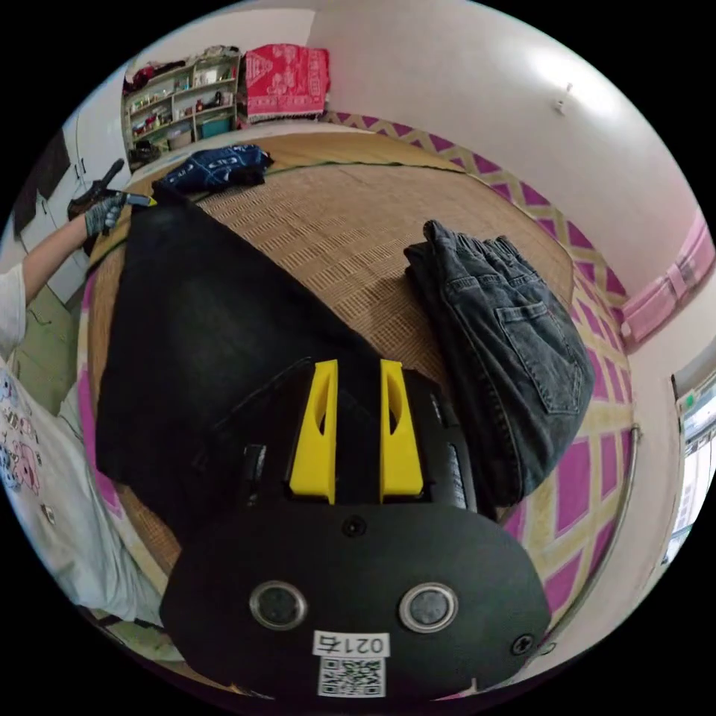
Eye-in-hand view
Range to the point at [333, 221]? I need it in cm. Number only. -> 38
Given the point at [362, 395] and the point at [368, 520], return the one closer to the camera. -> point at [368, 520]
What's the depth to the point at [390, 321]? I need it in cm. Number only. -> 29
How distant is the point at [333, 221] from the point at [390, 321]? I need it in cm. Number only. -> 27
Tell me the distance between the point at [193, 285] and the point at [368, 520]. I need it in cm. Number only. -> 37
